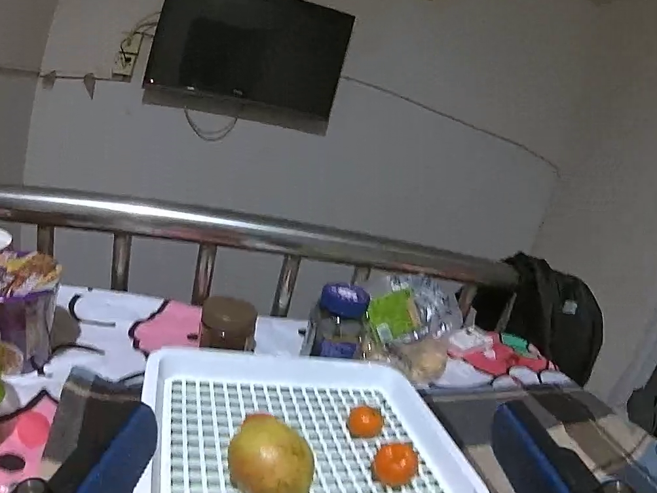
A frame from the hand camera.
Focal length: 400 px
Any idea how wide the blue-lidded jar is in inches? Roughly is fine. 3 inches
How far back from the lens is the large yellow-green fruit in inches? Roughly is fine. 11 inches
